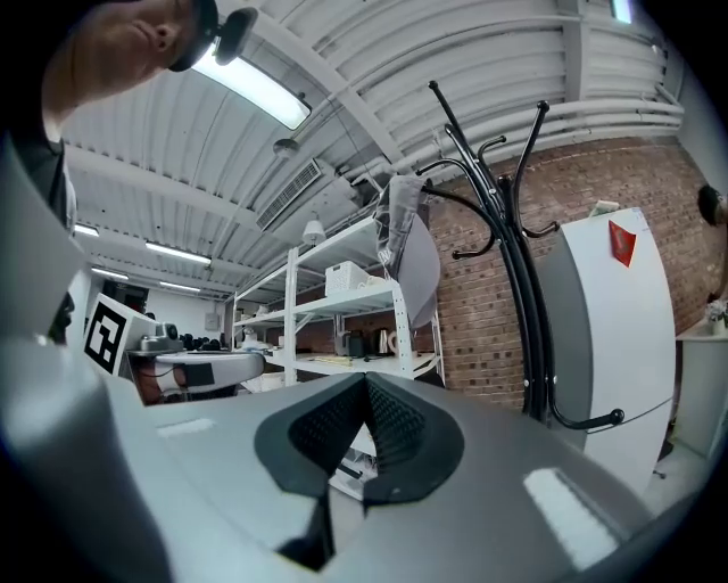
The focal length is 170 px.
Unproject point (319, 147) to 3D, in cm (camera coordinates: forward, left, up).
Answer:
(130.9, 45.1, 133.3)

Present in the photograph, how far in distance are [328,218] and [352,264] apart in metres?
1.04

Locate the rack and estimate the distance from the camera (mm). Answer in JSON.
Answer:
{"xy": [518, 286], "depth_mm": 224}

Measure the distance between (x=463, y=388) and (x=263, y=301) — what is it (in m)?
3.00

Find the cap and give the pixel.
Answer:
(412, 256)

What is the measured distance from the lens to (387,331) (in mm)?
1318

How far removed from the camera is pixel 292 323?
4.157 ft

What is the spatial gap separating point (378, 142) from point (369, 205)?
0.62m

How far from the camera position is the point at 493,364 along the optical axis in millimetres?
950

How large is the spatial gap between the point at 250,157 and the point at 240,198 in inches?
26.45

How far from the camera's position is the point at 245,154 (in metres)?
1.19

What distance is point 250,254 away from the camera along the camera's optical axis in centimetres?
312.5

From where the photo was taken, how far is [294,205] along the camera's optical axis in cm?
170.5

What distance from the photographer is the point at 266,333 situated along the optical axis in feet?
9.32

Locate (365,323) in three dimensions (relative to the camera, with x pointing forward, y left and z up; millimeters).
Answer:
(1581, 15, -318)

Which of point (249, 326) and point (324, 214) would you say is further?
point (249, 326)

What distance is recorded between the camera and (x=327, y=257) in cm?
135.1

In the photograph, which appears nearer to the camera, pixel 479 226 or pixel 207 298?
pixel 479 226

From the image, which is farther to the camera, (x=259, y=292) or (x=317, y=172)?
(x=259, y=292)
